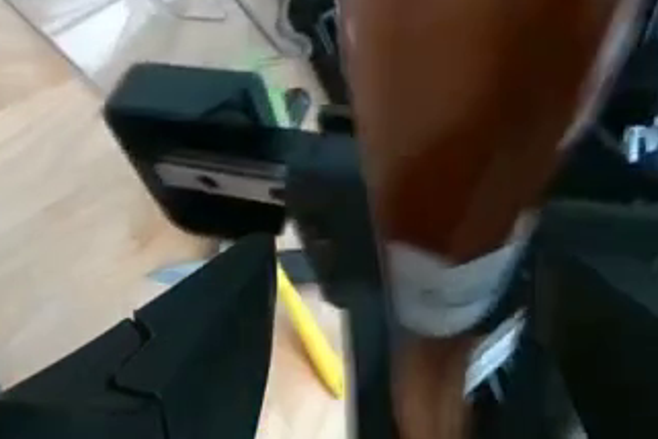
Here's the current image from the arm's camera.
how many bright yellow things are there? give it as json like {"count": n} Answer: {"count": 1}
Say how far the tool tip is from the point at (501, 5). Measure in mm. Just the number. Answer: 58
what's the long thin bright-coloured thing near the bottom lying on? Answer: it's lying on the light wood surface.
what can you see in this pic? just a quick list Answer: black gripper fingers, a shiny brown object with a white band, a black part with a metal plate, a long yellow thing, something thin and green, a light wood surface
